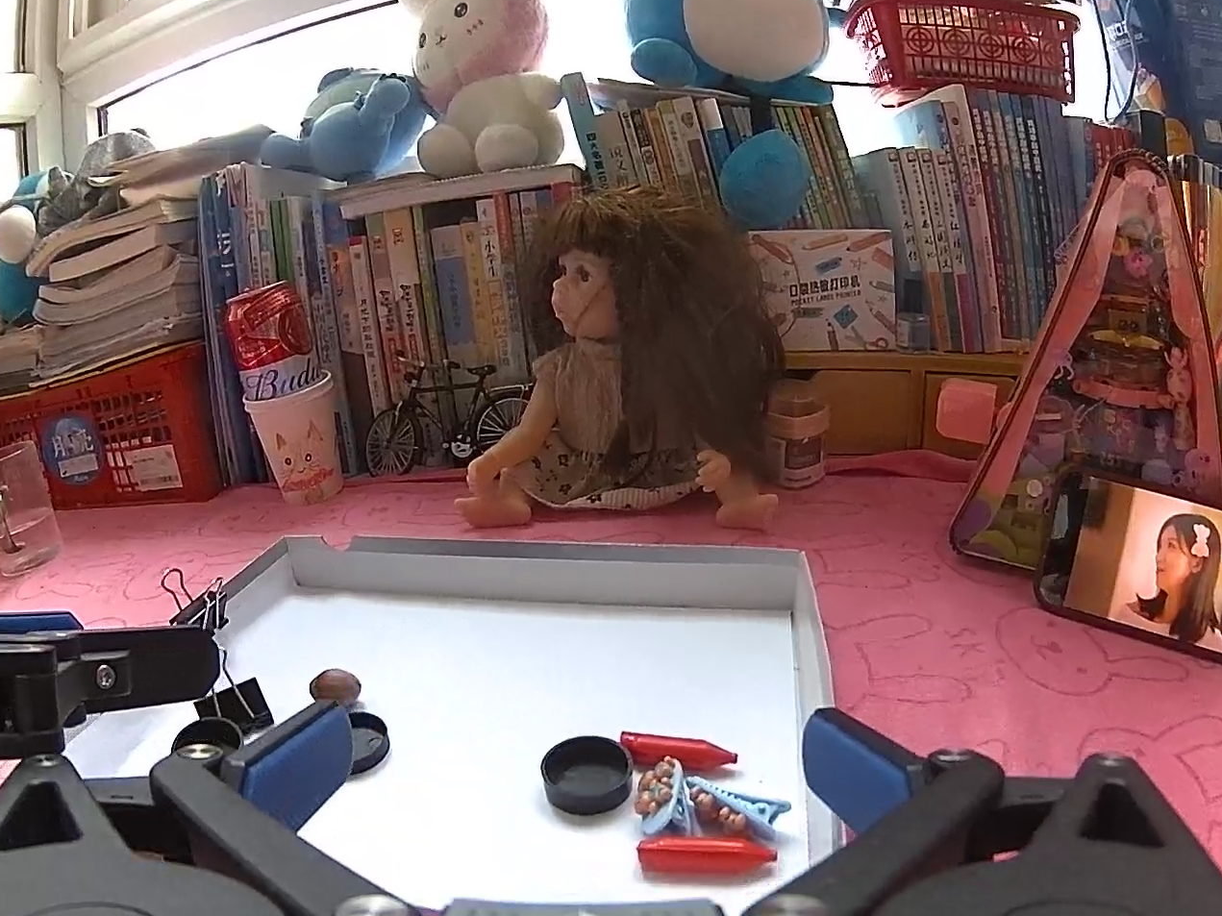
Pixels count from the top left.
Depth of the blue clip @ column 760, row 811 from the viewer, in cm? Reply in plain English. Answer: The distance between the lens and the blue clip @ column 760, row 811 is 22.4cm.
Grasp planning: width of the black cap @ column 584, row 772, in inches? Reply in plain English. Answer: Measured across, the black cap @ column 584, row 772 comes to 1.3in.
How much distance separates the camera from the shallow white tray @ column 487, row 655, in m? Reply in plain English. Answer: The distance from the camera to the shallow white tray @ column 487, row 655 is 0.344m.
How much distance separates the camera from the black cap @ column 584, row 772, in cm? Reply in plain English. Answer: Looking through the camera, the black cap @ column 584, row 772 is about 26.1cm away.
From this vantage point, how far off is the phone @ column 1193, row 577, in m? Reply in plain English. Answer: In camera coordinates, the phone @ column 1193, row 577 has a depth of 0.274m.
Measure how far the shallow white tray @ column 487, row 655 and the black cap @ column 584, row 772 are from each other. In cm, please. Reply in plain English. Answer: The real-world distance between the shallow white tray @ column 487, row 655 and the black cap @ column 584, row 772 is approximately 10.1cm.
